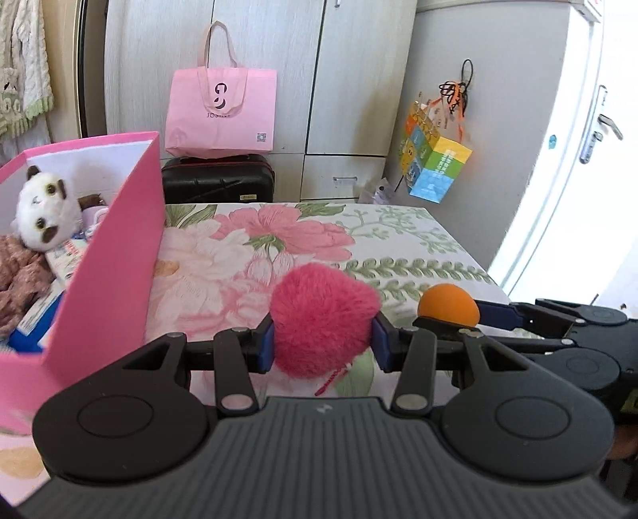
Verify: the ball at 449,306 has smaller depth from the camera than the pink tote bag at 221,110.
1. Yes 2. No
1. Yes
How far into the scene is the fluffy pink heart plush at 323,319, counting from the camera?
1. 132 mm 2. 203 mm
1. 132 mm
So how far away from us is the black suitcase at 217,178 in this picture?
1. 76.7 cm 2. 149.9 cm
1. 76.7 cm
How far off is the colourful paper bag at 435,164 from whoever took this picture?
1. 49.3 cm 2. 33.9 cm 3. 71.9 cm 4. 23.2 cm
3. 71.9 cm
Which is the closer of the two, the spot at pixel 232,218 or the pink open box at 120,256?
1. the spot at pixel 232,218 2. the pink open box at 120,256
2. the pink open box at 120,256
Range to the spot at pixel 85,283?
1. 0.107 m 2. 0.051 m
1. 0.107 m
